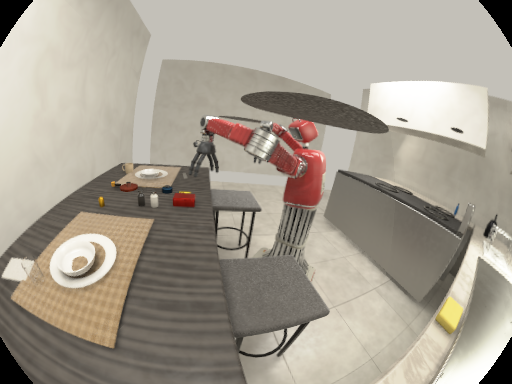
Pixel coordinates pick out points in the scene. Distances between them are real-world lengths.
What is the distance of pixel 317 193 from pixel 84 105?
2342 mm

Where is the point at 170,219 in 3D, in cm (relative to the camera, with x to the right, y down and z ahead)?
(-41.8, 13.5, 79.1)

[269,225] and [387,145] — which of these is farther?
[387,145]

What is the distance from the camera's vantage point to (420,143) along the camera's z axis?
2.214 metres

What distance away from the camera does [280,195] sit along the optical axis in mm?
3722

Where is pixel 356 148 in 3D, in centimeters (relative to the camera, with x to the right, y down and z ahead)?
(255.8, -110.7, 391.7)

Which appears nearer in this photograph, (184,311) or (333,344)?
(184,311)

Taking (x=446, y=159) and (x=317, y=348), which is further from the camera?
(x=446, y=159)

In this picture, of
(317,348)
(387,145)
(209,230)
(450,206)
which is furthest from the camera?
(387,145)

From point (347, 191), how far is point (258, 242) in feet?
4.920

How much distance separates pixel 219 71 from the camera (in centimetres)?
386.1

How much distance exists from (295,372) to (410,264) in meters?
1.583

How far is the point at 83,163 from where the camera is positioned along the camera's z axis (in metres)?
1.270

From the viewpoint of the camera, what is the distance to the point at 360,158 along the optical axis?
149.49 inches

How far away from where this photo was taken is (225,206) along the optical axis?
132.0 cm

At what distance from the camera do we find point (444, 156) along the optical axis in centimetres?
173.9

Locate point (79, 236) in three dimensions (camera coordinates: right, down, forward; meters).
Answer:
(-0.726, 0.183, 0.452)

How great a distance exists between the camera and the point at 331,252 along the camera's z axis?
1992 mm

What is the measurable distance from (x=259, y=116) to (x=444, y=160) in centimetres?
451.5

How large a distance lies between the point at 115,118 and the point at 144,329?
274.4 centimetres

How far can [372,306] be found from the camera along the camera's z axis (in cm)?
116.3

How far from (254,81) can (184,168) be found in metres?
3.801

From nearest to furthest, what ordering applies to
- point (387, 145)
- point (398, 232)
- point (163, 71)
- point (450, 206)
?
1. point (398, 232)
2. point (450, 206)
3. point (387, 145)
4. point (163, 71)
